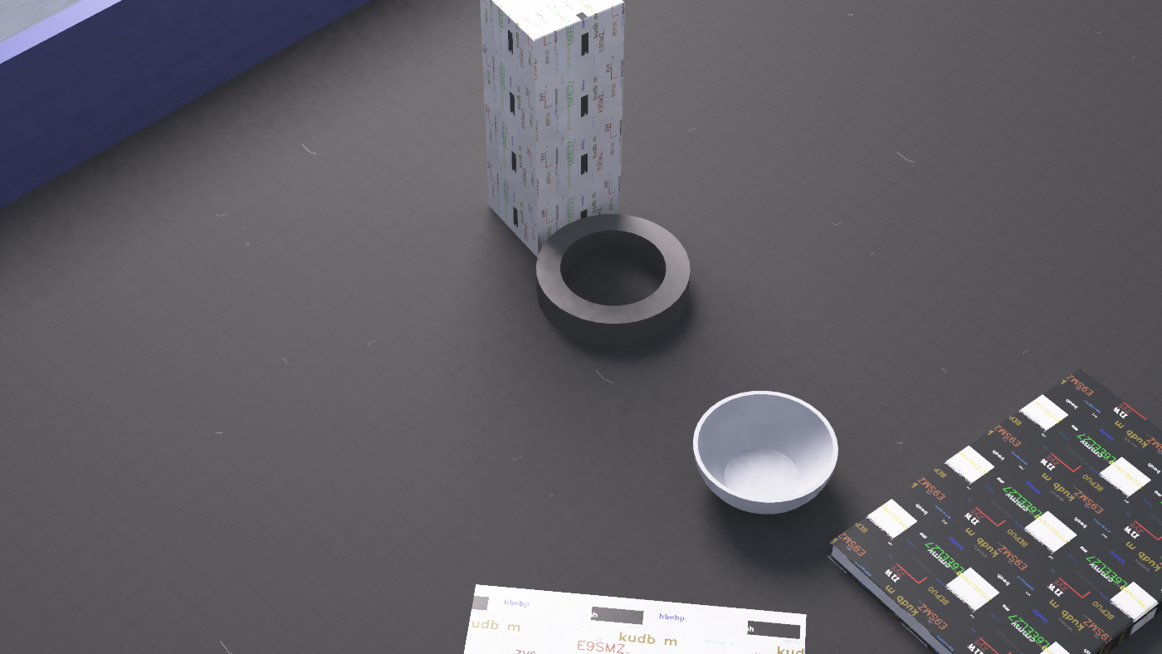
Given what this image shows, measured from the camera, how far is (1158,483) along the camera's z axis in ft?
4.411

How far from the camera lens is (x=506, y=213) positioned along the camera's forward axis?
4.989ft

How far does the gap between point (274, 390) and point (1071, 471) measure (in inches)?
21.33

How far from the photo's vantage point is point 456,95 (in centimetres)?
163.1

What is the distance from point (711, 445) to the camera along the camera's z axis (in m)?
1.365

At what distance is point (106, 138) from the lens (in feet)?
5.187

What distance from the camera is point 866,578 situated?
130.1 centimetres

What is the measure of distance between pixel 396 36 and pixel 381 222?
22.0 centimetres

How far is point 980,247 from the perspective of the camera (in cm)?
151.5

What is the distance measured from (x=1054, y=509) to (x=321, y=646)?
0.478 metres

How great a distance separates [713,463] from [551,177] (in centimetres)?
24.4

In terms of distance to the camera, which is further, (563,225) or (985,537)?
(563,225)

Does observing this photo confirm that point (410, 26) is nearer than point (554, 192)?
No

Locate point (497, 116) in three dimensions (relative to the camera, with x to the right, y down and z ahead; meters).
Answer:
(-0.059, -0.150, 1.460)

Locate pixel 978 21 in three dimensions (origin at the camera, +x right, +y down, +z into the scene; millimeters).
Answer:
(329, -253, 1697)

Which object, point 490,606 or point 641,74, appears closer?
point 490,606

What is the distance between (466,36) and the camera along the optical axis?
1682mm

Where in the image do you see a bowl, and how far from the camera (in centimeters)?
[764,451], 137.7 centimeters
